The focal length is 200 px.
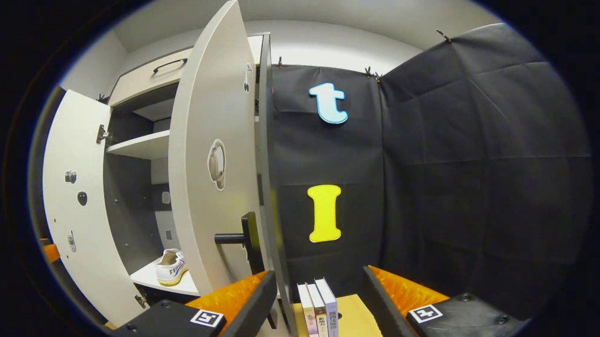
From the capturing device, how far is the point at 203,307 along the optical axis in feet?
0.23

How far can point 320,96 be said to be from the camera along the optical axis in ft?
3.33

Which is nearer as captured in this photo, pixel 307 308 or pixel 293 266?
pixel 307 308

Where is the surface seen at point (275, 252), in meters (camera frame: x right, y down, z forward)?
(-0.053, 0.193, 0.354)

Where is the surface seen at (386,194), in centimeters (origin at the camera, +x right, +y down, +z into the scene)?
(51.7, 16.9, 103.9)

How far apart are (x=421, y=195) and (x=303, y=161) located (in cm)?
63.5

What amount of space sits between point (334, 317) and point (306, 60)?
1.50 m

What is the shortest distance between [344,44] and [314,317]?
182.1 centimetres

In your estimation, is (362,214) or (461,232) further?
(362,214)

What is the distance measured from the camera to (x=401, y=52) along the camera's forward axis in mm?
1236

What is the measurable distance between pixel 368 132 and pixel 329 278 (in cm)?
102.4

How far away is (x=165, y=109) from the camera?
1.776ft

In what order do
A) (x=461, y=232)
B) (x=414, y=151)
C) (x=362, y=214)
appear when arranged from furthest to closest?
(x=362, y=214) → (x=414, y=151) → (x=461, y=232)

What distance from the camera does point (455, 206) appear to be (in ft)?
1.95

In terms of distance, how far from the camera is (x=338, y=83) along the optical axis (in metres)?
1.09

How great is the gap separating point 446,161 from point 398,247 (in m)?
0.64

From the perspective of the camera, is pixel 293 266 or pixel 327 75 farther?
pixel 327 75

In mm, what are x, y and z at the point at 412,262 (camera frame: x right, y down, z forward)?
(621, 574, 791)

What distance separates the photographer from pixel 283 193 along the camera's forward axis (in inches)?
36.71

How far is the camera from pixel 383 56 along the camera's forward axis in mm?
1195

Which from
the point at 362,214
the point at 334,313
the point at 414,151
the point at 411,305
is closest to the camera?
the point at 411,305

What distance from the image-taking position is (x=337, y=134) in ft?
3.36

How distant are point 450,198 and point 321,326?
0.77 m
